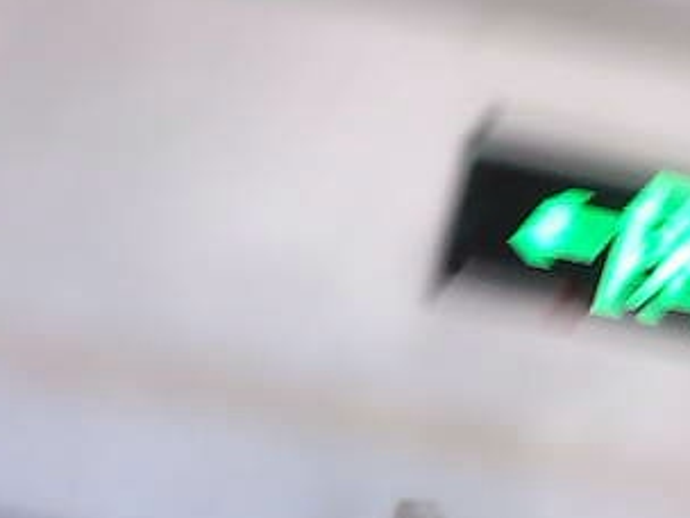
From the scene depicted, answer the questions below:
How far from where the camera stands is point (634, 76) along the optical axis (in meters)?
0.670

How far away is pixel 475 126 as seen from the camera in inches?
27.65

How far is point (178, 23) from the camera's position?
2.276 feet

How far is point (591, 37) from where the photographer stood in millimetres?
659

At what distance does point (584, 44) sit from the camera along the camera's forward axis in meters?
0.663

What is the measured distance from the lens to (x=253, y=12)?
68.2 centimetres
